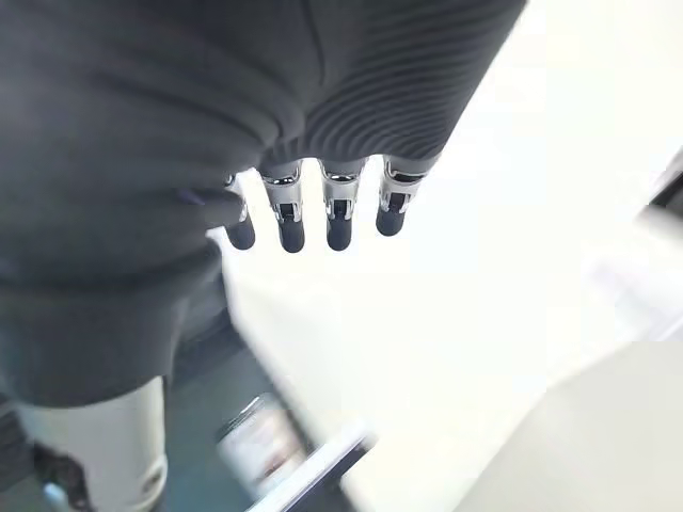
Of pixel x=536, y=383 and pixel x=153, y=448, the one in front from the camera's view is pixel x=153, y=448.
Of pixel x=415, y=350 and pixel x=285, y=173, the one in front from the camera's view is pixel x=285, y=173.
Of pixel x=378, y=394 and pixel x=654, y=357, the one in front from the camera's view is pixel x=654, y=357.
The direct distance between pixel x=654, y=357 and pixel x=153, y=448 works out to 79cm.
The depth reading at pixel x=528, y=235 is 63cm.
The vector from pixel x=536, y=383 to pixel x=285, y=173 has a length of 87cm.
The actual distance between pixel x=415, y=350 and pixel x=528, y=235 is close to 33cm.
